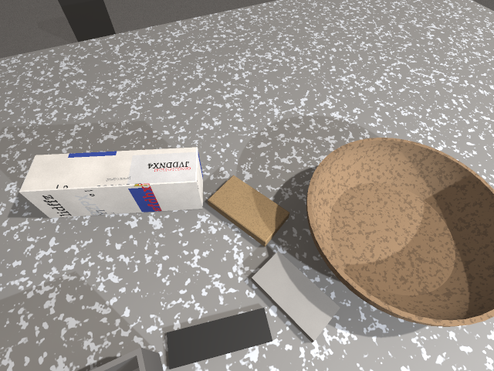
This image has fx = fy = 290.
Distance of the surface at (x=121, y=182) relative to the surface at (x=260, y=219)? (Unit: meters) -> 0.127
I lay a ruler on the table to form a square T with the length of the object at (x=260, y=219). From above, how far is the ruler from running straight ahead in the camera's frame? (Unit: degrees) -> 39
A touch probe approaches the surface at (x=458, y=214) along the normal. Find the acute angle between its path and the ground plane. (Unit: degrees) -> 47
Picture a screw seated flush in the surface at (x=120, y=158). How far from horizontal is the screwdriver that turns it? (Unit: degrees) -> 90
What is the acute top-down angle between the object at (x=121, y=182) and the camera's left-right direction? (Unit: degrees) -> 4
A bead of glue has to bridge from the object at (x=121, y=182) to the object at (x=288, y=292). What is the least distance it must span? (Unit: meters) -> 0.084
